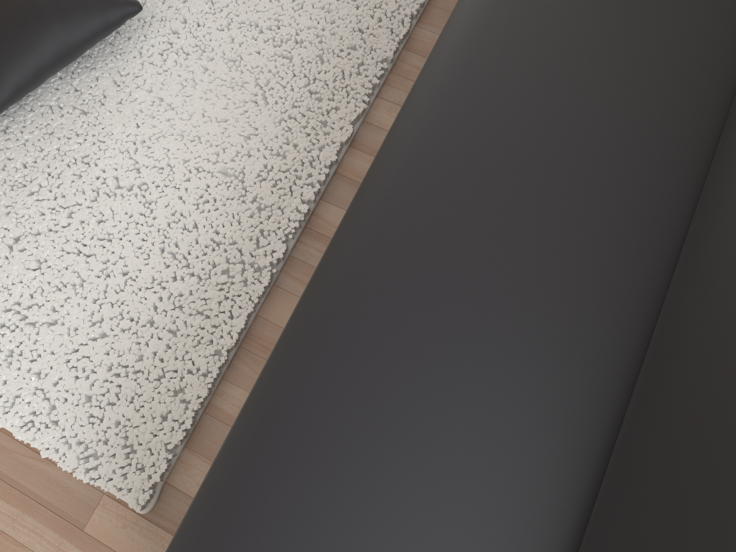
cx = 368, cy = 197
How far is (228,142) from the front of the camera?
1.73 m

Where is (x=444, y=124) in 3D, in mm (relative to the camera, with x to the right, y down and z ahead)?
(147, -140, 1211)

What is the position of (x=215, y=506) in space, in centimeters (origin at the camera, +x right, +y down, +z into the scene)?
(-24, 49, 100)

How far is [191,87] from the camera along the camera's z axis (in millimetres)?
1803

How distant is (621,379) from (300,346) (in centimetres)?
53

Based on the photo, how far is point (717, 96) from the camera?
1196 millimetres

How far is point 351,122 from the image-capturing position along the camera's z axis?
172 centimetres

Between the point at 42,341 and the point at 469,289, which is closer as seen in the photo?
the point at 469,289

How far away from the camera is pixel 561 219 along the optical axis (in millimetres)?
1129

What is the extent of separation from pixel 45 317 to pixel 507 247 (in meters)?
1.17

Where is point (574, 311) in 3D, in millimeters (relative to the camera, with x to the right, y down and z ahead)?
(350, 193, 1071)

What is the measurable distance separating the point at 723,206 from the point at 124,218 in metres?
1.37

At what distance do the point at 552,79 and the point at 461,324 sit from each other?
0.51 meters

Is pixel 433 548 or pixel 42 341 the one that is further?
pixel 42 341

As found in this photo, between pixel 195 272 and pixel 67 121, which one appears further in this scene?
pixel 67 121

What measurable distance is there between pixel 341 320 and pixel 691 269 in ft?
1.91

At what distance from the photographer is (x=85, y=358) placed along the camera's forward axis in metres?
1.54

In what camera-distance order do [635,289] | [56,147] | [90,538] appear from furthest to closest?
[56,147] > [90,538] > [635,289]

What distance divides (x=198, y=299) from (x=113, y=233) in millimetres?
297

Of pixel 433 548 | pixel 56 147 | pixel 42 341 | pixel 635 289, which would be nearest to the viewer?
pixel 433 548

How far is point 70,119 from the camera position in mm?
1770

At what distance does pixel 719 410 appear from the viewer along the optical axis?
85cm

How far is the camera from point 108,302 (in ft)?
5.19
